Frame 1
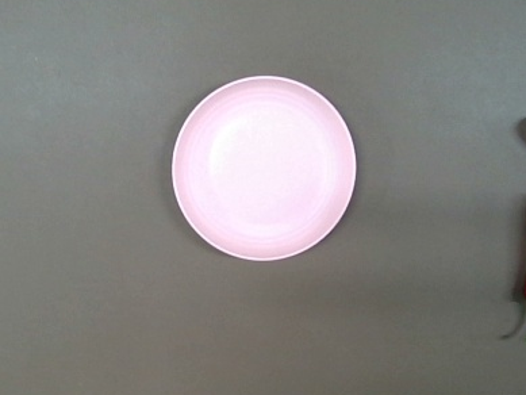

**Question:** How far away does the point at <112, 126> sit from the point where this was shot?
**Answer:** 22.9 in.

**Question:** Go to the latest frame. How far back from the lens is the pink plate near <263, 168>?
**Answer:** The depth is 23.3 in.

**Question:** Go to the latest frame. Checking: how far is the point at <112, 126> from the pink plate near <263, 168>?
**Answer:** It comes to 6.9 in.

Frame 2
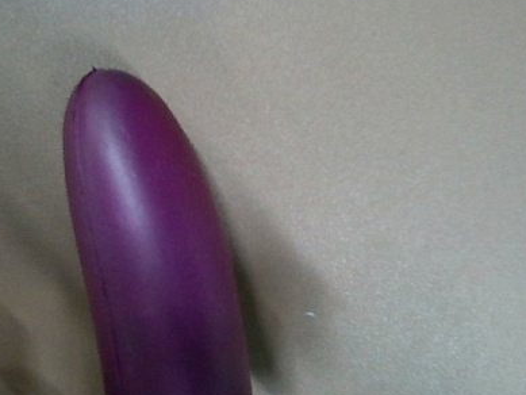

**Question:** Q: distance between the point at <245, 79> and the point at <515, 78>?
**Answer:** Estimated: 3.1 in.

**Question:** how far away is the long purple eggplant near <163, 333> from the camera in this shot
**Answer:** Looks like 4.5 in.

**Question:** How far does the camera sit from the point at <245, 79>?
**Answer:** 6.0 in.

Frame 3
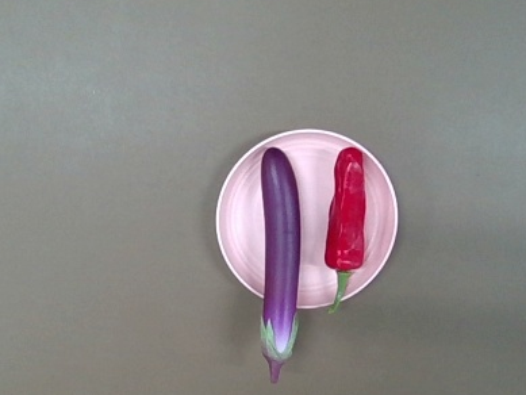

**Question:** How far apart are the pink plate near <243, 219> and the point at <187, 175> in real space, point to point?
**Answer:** roughly 3.2 in

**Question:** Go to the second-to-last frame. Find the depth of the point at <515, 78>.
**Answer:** 6.3 in from the camera.

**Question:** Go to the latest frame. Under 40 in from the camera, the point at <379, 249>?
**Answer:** Yes

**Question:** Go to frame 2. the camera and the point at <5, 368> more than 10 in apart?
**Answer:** No

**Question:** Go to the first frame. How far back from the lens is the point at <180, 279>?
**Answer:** Its depth is about 23.8 in.

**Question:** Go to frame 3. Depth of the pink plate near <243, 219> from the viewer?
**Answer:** 23.4 in.

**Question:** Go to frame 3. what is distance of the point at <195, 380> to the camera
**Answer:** Close to 24.4 in.

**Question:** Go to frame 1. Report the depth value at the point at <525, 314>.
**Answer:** About 25.2 in from the camera.

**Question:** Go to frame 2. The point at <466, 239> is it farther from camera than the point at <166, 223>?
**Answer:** Yes

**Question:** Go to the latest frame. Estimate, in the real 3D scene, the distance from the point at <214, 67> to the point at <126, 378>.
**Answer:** Around 15.0 in, point to point.

